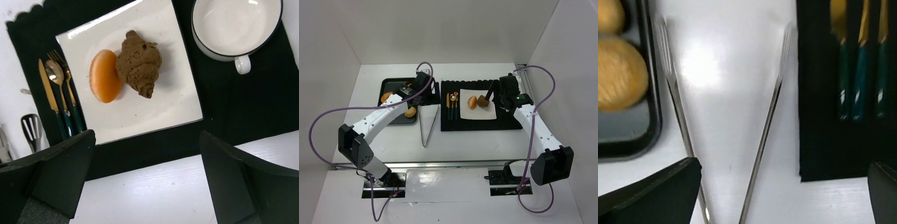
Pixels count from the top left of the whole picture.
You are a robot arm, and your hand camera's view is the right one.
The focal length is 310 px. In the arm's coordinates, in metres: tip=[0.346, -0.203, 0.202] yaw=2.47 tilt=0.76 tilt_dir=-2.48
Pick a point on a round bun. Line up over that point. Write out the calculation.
Round bun: at (607, 74)
Going straight down, the gripper lands at: (751, 121)
Gap right in the picture: about -0.125 m
Gap up in the picture: about 0.048 m
Picture right, in the arm's axes = (cos(yaw), sin(yaw)) = (cos(2.47), sin(2.47)) = (-0.783, 0.622)
Picture up, in the arm's axes = (-sin(yaw), cos(yaw)) = (-0.622, -0.783)
Move = gap right * picture right + gap up * picture up = -0.125 * (-0.783, 0.622) + 0.048 * (-0.622, -0.783) = (0.068, -0.115) m
Goal = tip + move = (0.346, -0.203) + (0.068, -0.115) = (0.414, -0.318) m
Distance to move = sqrt(0.068^2 + (-0.115)^2) = 0.134 m
Already lined up (within 0.02 m)? 0.134 >= 0.02, so no
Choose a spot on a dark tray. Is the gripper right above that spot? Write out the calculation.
Dark tray: at (598, 133)
Going straight down, the gripper lands at: (751, 121)
Gap right in the picture: about -0.151 m
Gap up in the picture: about -0.009 m
Picture right, in the arm's axes = (cos(yaw), sin(yaw)) = (cos(2.47), sin(2.47)) = (-0.783, 0.622)
Picture up, in the arm's axes = (-sin(yaw), cos(yaw)) = (-0.622, -0.783)
Move = gap right * picture right + gap up * picture up = -0.151 * (-0.783, 0.622) + (-0.009) * (-0.622, -0.783) = (0.124, -0.087) m
Goal = tip + move = (0.346, -0.203) + (0.124, -0.087) = (0.470, -0.290) m
Distance to move = sqrt(0.124^2 + (-0.087)^2) = 0.151 m
Lined up (within 0.02 m)? 0.151 >= 0.02, so no
